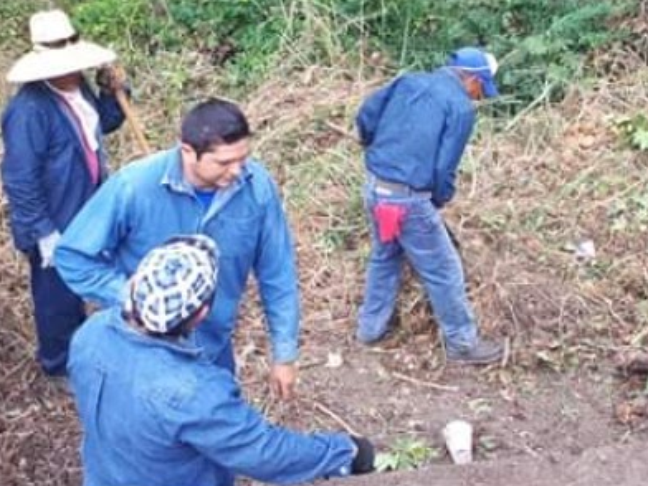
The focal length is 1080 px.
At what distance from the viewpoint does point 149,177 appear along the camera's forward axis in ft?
10.5

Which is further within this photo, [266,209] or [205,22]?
[205,22]

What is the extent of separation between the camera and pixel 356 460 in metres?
3.25

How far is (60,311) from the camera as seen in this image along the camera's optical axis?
15.0 feet

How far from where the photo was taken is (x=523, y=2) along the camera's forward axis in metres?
7.00

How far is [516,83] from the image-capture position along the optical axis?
6606 millimetres

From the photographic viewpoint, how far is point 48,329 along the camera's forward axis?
459cm

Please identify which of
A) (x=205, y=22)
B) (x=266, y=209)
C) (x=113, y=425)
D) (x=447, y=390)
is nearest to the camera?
(x=113, y=425)

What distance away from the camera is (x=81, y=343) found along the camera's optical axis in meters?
2.81

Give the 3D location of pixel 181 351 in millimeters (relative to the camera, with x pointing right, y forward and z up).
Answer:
(-337, 2678, -255)

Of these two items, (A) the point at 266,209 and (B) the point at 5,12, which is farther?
(B) the point at 5,12

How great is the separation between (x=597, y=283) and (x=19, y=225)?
103 inches

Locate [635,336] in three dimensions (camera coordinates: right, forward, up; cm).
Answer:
(142, 487, -43)

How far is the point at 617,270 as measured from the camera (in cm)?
518

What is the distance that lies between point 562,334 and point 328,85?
2448 millimetres

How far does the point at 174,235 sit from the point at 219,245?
13cm

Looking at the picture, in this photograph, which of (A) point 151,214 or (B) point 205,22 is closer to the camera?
(A) point 151,214

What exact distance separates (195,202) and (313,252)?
233 centimetres

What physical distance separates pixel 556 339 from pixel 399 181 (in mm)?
1097

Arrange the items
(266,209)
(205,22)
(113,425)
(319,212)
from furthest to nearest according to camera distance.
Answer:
(205,22)
(319,212)
(266,209)
(113,425)

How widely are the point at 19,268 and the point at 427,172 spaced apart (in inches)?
83.0

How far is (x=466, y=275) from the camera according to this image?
522 centimetres

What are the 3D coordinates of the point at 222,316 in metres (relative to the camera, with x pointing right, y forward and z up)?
(-0.31, 3.43, -0.22)
